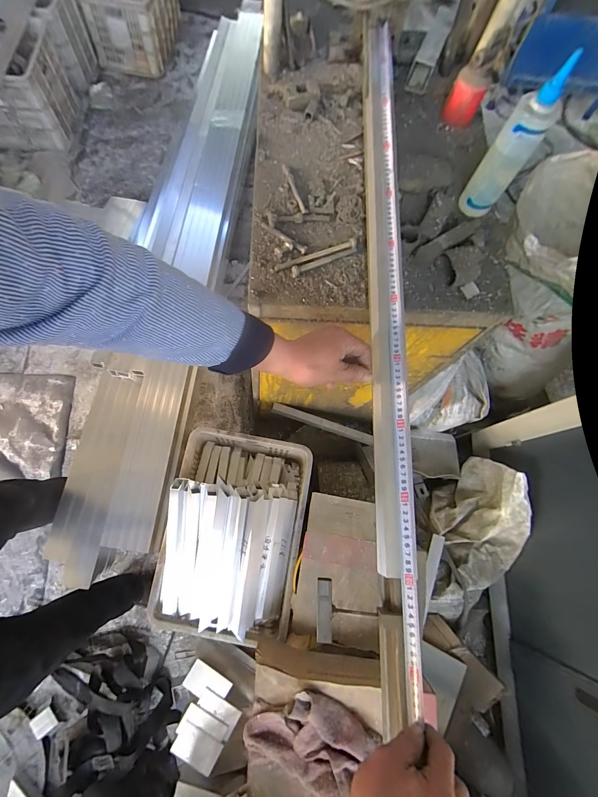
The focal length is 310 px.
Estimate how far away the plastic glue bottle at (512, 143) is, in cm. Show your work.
Opposite edges: (580, 47), (466, 217)
Real size ≈ 32.9 cm
Apparent size = √((580 − 466)² + (217 − 47)²) = 205 px
Distance from the camera = focal length × real size / apparent size = 310 × 32.9 / 205 = 49.8 cm
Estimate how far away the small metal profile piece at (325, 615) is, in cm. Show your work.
Opposite edges: (324, 578), (324, 645)
Real size ≈ 8.8 cm
Apparent size = 645 − 578 = 67 px
Distance from the camera = focal length × real size / apparent size = 310 × 8.8 / 67 = 40.7 cm
